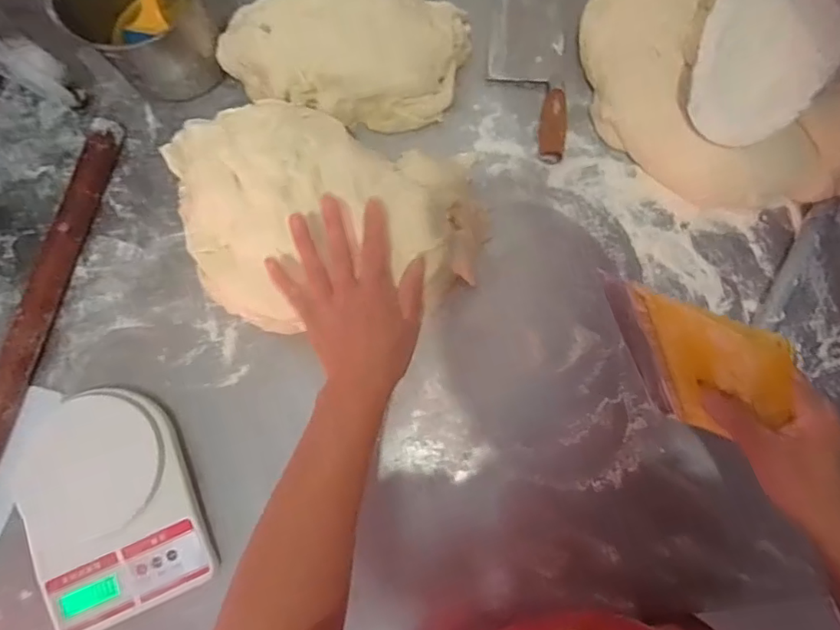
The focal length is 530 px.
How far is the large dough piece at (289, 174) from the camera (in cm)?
54.0
